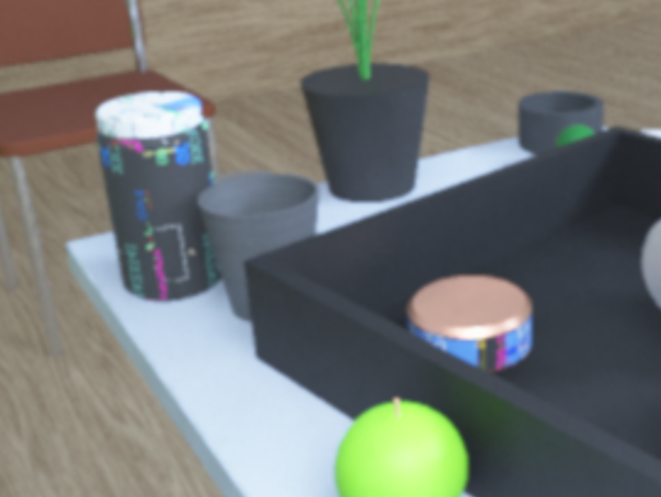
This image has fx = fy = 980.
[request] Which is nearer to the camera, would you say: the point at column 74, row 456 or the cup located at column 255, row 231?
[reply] cup located at column 255, row 231
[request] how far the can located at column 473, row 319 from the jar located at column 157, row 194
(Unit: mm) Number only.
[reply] 258
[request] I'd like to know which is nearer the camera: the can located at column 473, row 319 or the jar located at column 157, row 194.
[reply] can
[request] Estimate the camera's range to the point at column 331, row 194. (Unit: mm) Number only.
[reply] 968
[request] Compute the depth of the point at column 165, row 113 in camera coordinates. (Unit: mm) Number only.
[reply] 734
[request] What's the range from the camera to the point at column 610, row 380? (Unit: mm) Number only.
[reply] 619
